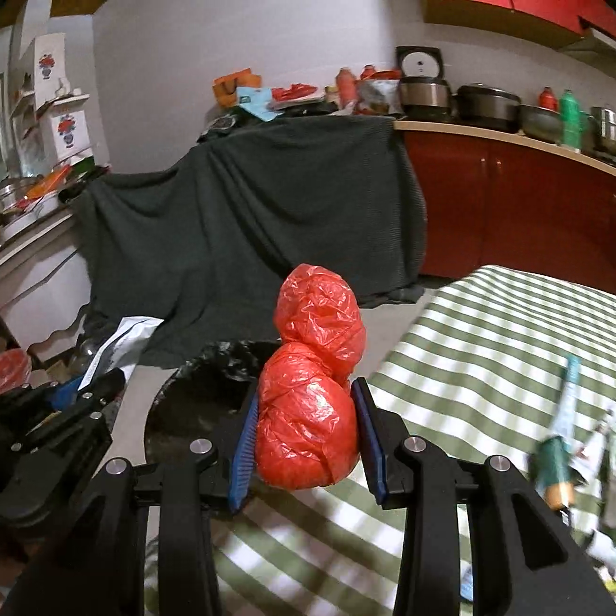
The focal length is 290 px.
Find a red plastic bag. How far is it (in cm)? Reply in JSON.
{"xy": [306, 443], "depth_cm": 8.9}
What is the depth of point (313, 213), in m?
1.238
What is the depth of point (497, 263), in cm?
109.3
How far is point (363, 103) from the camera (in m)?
1.005
